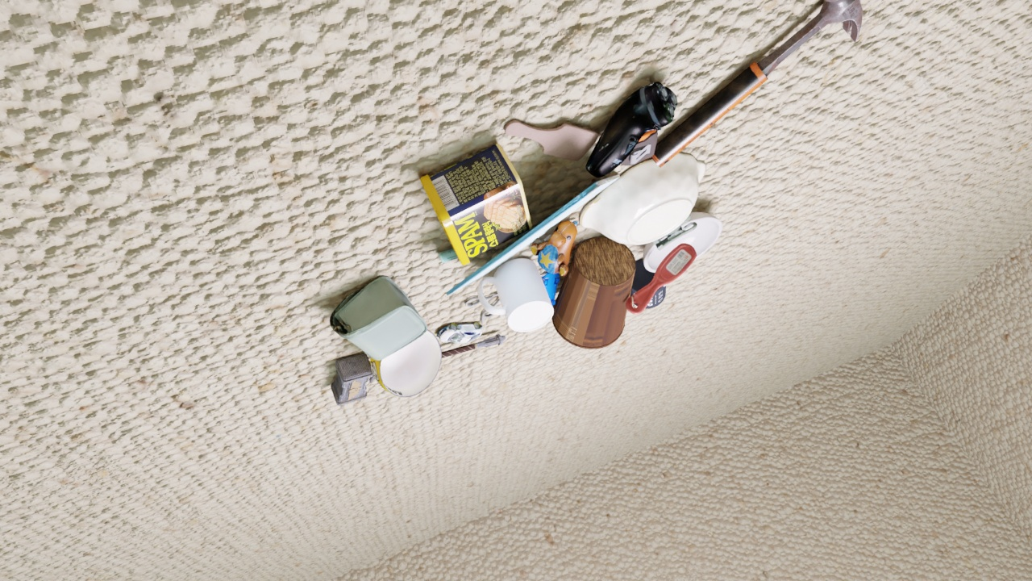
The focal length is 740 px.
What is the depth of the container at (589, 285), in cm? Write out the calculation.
Edge pixels: (606, 237), (582, 347)
True span: about 19.0 cm
Span in pixels = sqrt((606 - 582)^2 + (347 - 237)^2) = 113 px
Distance from the camera = focal length * true span / span in pixels = 740 * 19.0 / 113 = 124.4 cm
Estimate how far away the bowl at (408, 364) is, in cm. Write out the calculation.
Edge pixels: (380, 384), (440, 346)
True span: about 11.4 cm
Span in pixels = sqrt((440 - 380)^2 + (384 - 346)^2) = 71 px
Distance from the camera = focal length * true span / span in pixels = 740 * 11.4 / 71 = 118.8 cm
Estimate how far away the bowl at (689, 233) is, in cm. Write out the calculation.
Edge pixels: (647, 270), (716, 218)
True span: about 15.2 cm
Span in pixels = sqrt((716 - 647)^2 + (270 - 218)^2) = 86 px
Distance from the camera = focal length * true span / span in pixels = 740 * 15.2 / 86 = 130.8 cm
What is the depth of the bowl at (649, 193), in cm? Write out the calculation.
Edge pixels: (607, 237), (697, 159)
True span: about 18.2 cm
Span in pixels = sqrt((697 - 607)^2 + (237 - 159)^2) = 119 px
Distance from the camera = focal length * true span / span in pixels = 740 * 18.2 / 119 = 113.2 cm
